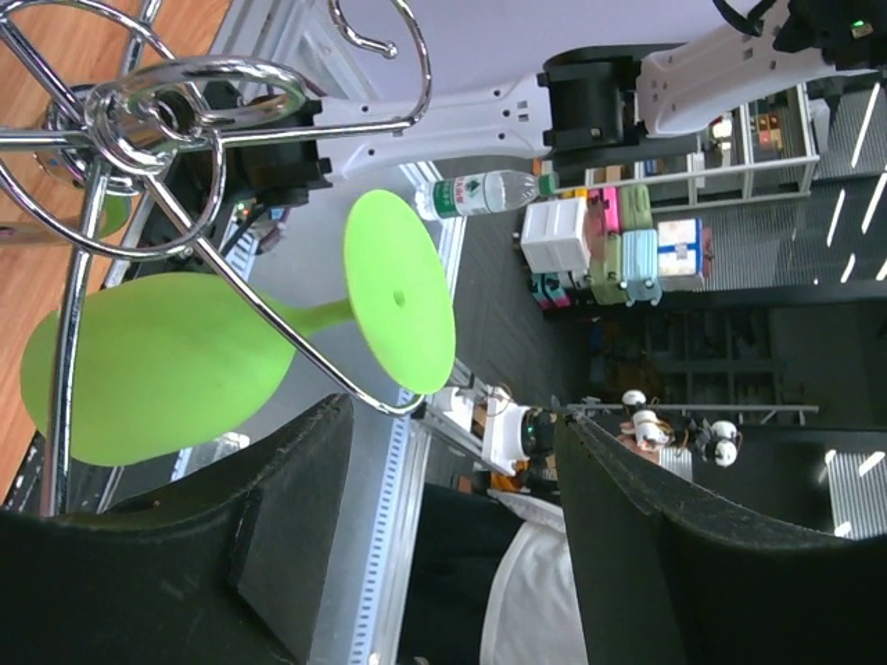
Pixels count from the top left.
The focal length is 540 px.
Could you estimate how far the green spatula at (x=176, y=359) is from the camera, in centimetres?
20.2 cm.
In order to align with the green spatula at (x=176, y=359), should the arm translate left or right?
Left.
